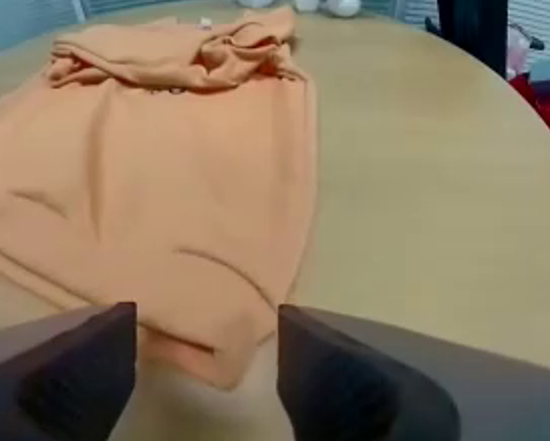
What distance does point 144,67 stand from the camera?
0.28 m

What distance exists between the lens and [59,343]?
64 millimetres

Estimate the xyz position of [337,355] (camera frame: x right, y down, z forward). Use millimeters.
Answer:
(17, 35, 80)

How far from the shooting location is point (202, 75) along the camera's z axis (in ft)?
0.90

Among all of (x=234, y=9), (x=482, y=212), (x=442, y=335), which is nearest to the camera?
(x=442, y=335)

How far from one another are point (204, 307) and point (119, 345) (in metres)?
0.06

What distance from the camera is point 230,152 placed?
0.731 feet

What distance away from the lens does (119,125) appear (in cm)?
23.7

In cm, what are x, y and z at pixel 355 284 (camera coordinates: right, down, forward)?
(4.3, 3.4, 16.5)

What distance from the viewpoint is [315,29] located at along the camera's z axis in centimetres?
43.3

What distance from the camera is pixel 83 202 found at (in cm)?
16.5

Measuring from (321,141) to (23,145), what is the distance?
272mm

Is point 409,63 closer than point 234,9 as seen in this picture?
Yes

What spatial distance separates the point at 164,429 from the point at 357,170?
193 mm

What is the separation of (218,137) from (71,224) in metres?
0.13

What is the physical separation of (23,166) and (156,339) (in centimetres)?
19.2

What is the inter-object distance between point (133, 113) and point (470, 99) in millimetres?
352

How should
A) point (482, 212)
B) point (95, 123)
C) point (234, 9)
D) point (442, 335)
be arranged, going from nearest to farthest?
point (442, 335), point (482, 212), point (95, 123), point (234, 9)

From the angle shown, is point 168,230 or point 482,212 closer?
point 168,230

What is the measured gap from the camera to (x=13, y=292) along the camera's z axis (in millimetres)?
136

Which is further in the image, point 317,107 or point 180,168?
point 317,107

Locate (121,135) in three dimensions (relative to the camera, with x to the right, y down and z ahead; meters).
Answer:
(-0.129, -0.069, 0.227)

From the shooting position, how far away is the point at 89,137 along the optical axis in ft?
0.71
